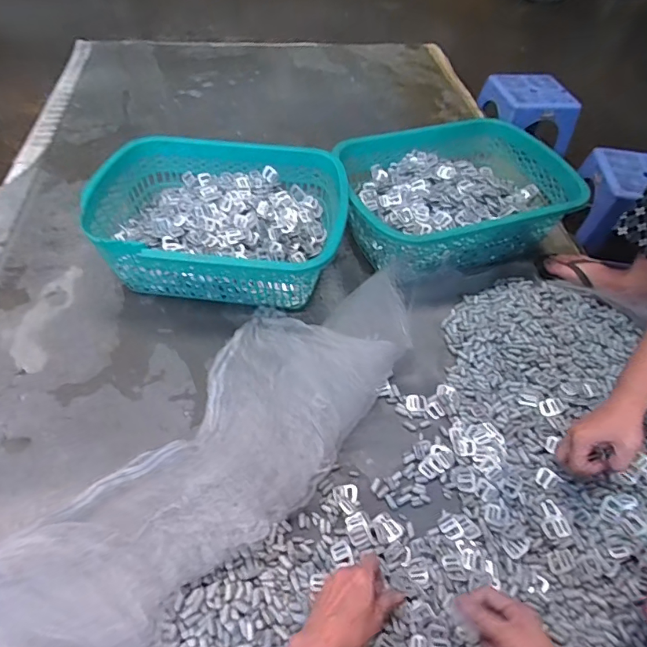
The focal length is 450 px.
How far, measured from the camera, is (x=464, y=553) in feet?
1.977

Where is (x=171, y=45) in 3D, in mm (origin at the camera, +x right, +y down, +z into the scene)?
(-569, -1041, 1689)

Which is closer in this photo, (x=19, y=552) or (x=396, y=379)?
(x=19, y=552)

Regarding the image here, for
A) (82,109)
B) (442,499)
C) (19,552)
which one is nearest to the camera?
(19,552)

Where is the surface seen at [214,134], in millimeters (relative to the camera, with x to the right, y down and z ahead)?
(-305, -528, 1257)

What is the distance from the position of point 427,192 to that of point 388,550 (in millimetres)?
659

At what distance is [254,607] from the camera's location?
0.522m

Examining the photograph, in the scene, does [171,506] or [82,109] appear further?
[82,109]

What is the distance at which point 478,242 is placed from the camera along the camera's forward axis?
2.819 feet

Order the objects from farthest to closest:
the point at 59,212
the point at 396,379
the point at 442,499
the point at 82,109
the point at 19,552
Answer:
the point at 82,109 > the point at 59,212 > the point at 396,379 > the point at 442,499 > the point at 19,552

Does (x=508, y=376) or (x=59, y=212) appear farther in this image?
(x=59, y=212)

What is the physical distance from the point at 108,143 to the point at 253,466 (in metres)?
1.052

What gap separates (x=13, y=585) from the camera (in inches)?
18.76

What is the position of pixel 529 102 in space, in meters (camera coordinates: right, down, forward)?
(0.589, -0.632, 1.304)

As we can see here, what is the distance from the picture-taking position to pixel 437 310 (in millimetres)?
855

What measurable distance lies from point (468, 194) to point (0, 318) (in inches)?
35.28

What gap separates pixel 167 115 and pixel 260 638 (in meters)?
1.331

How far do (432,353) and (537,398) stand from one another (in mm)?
180

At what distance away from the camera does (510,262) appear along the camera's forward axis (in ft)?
3.053

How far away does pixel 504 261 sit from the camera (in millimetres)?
920

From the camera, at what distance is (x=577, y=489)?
63.0 cm

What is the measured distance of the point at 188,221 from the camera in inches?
32.62

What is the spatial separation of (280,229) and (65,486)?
0.556 m
